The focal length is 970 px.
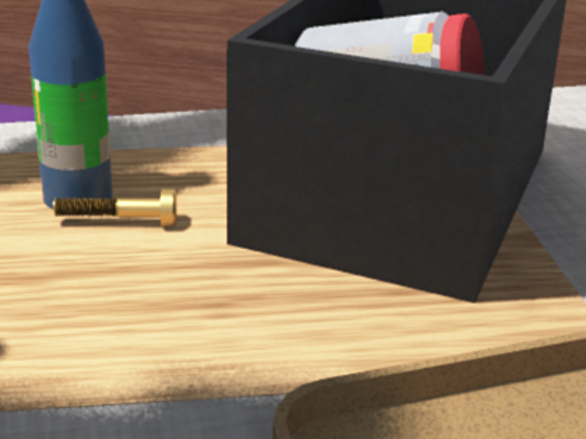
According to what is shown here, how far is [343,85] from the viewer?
2.220 ft

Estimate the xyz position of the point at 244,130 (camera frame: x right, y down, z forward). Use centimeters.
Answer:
(-3.7, -6.6, 72.4)

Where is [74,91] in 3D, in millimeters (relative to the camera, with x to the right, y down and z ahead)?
(-174, -102, 766)

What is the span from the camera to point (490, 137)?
0.652m

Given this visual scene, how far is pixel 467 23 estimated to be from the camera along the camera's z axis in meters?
0.728

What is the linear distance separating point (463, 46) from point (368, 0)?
25.6 cm

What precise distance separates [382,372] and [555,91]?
2.026 ft

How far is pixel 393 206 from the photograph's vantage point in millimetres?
703

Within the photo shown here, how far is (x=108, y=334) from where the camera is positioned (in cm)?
66.3

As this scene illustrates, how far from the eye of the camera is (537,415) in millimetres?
602

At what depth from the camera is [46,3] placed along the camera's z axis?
747 mm

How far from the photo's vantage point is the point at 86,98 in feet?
2.536

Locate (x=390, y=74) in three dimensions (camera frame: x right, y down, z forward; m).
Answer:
(0.067, -0.099, 0.659)

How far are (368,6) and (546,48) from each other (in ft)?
0.678

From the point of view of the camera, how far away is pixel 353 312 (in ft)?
2.288
